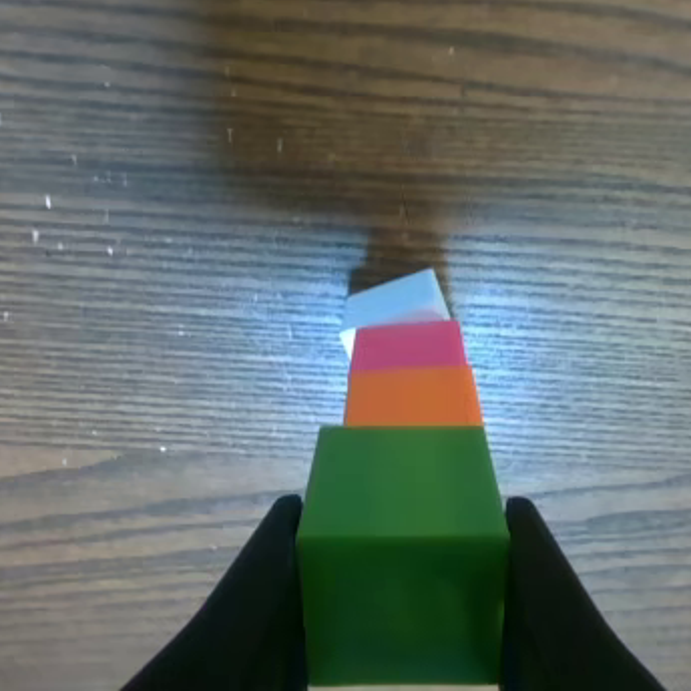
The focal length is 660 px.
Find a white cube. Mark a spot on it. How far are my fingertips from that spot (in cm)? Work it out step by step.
Where the fingertips would meet: at (398, 538), depth ≈ 9.9 cm
White cube: at (400, 300), depth ≈ 16.7 cm
Forward = object depth - fingertip depth = 16.7 - 9.9 = 6.8 cm
Right of the fingertips ≈ 0.1 cm
Down from the fingertips ≈ -4.0 cm
Distance = √(forward² + right² + down²) = √(6.8² + 0.1² + (-4.0)²) = 7.9 cm
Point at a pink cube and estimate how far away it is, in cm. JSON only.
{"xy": [404, 344], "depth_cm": 13.9}
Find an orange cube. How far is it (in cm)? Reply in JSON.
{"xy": [410, 394], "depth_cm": 11.9}
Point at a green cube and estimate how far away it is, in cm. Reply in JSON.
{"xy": [400, 511], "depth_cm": 8.3}
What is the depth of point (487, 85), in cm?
16.4
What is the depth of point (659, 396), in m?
0.20
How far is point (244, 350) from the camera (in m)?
0.19
